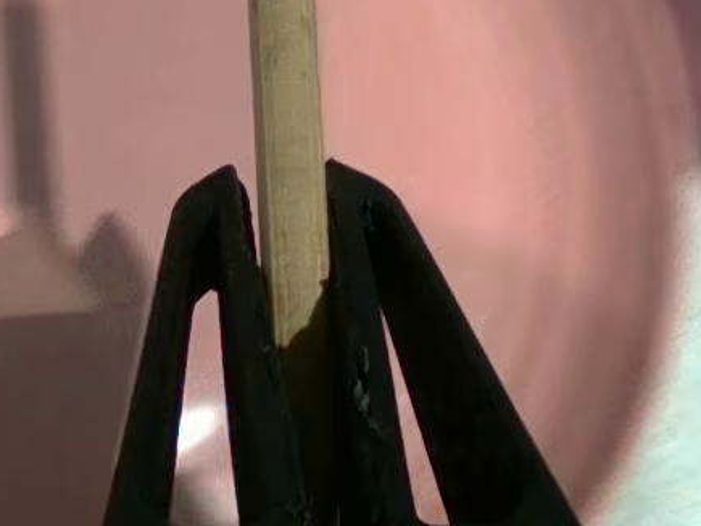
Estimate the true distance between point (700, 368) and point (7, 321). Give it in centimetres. The estimated distance from point (7, 321) to point (700, 368) is 15.8 cm.
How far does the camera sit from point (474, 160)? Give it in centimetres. Point (474, 160) appears at a camera distance of 21.7 cm.
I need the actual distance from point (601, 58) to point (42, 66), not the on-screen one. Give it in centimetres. A string stretched from point (601, 58) to point (42, 66) would measure 11.3 cm.
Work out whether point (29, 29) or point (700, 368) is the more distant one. Of point (29, 29) and point (700, 368), the one farther from the camera is point (700, 368).
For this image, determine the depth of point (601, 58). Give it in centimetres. Point (601, 58) is at a depth of 22.1 cm.
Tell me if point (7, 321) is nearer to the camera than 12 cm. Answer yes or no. No
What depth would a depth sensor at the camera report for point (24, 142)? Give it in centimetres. By my estimate, point (24, 142) is 19.3 cm from the camera.
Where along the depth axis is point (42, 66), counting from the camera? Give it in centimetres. Point (42, 66) has a depth from the camera of 19.9 cm.
